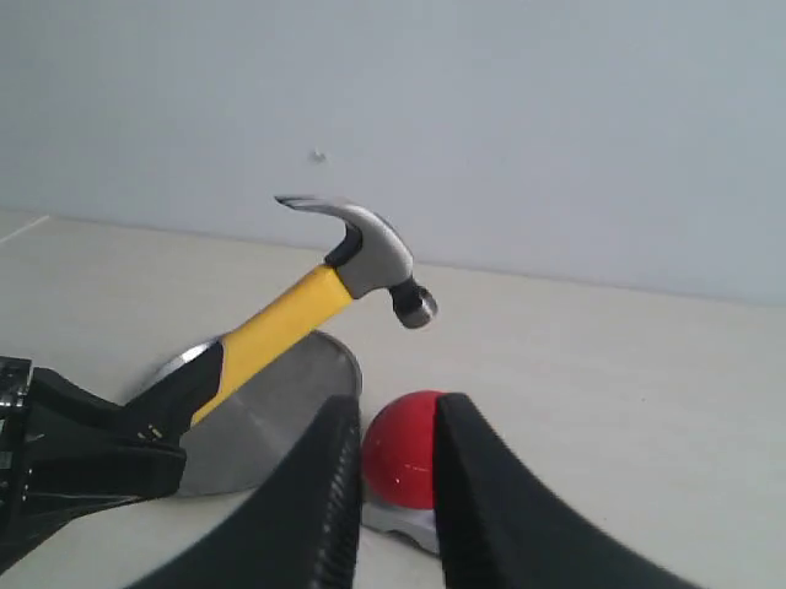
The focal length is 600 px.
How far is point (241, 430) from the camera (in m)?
0.502
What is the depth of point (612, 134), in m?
0.562
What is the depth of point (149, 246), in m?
0.851
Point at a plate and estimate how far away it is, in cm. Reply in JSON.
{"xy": [264, 419], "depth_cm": 51.2}
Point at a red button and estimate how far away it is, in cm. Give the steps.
Position in the image: (402, 460)
Edges: (399, 533), (402, 397)
Span in pixels = sqrt((402 - 399)**2 + (533 - 397)**2) = 136 px
Actual span ~ 8.4 cm
Distance = focal length * actual span / span in pixels = 600 * 8.4 / 136 = 37.1 cm
